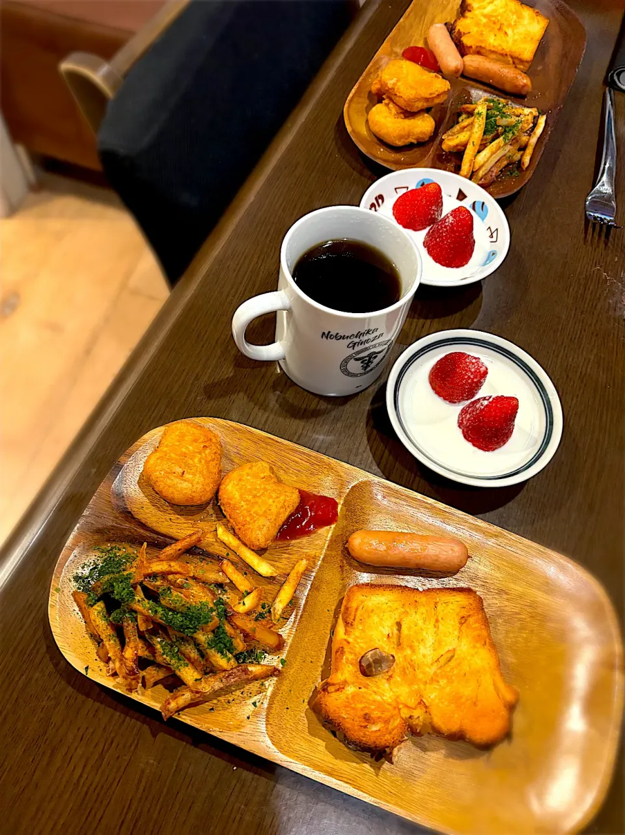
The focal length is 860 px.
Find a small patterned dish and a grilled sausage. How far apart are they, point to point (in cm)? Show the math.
Small patterned dish: at (441, 416), depth ~ 53.5 cm
Grilled sausage: at (407, 550), depth ~ 48.8 cm
Gap across the image ~ 8.0 cm
Depth gap = 53.5 - 48.8 = 4.7 cm
Straight-line distance = sqrt(gap across the image**2 + depth gap**2) = sqrt(8.0**2 + 4.7**2) = 9.3 cm
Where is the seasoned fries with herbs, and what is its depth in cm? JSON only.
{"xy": [174, 621], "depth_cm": 45.4}
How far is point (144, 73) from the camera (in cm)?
59.9
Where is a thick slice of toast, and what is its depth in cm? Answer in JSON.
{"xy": [419, 670], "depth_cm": 45.8}
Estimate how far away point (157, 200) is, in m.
0.64
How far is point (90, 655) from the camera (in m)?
0.46
